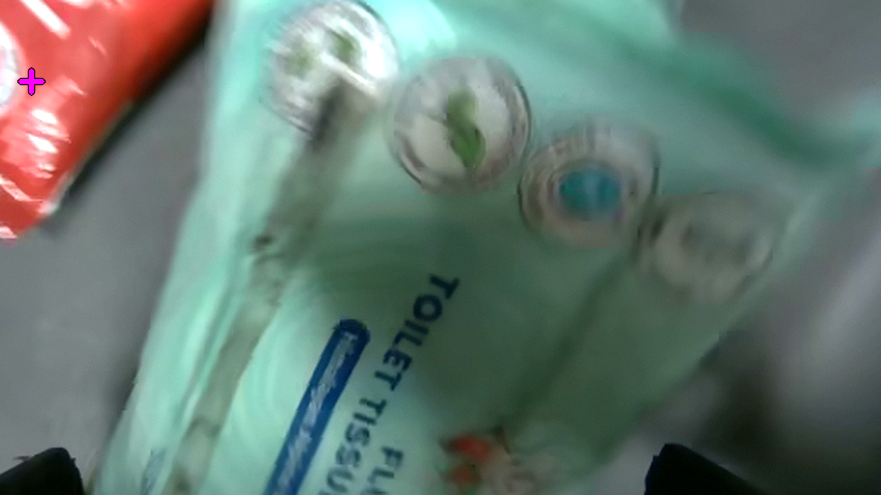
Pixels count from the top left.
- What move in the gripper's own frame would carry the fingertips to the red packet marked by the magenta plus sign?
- Left by 4.8 cm, up by 6.4 cm and forward by 1.2 cm
